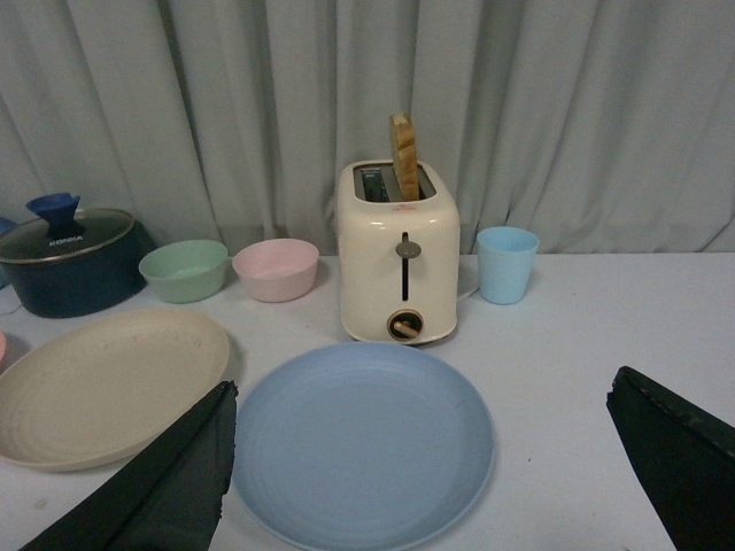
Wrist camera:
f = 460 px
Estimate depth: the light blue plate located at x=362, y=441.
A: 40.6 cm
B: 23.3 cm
A

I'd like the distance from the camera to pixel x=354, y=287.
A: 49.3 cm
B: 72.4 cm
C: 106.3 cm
A

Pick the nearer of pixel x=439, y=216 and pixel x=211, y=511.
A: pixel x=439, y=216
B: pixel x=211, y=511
B

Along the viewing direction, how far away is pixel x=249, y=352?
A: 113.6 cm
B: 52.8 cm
B

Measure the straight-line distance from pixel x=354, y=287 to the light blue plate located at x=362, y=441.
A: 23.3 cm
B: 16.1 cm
B

